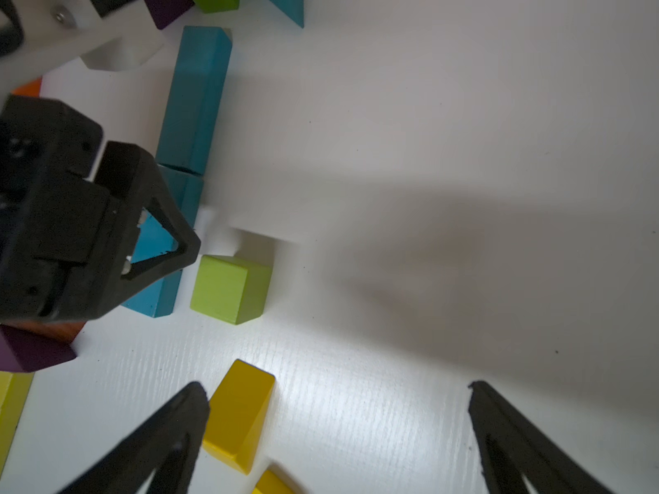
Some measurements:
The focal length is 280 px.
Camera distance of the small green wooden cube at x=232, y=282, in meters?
around 0.152 m
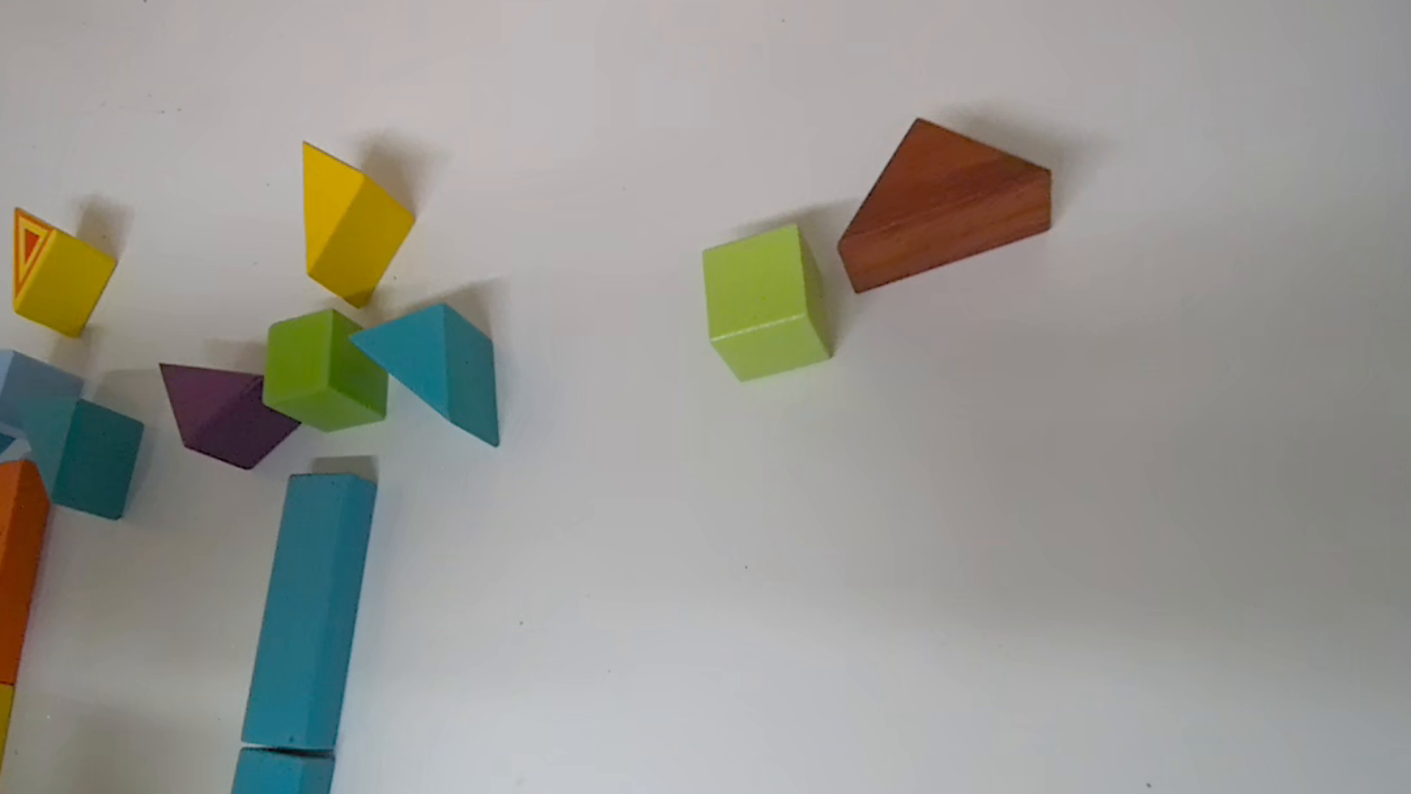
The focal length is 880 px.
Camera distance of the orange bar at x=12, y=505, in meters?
around 0.376 m
